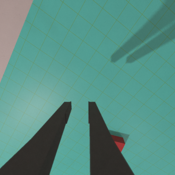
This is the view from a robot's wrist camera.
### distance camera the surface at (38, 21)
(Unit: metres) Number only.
0.154

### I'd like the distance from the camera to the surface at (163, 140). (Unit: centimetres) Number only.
20.8

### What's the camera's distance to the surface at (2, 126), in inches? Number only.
8.8

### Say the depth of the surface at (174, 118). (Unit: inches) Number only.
7.5

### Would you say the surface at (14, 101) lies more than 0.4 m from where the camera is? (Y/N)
N.

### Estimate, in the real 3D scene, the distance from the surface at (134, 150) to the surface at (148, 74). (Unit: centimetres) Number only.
17.9

